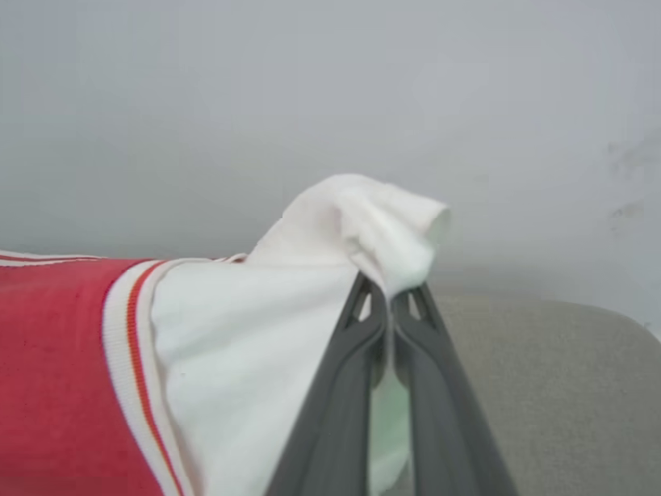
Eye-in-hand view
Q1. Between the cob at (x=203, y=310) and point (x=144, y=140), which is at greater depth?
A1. not in the image

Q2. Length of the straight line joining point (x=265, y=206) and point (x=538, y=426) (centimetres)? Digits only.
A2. 42.3

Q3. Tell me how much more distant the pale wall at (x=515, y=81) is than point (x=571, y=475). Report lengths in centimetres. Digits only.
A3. 11.6

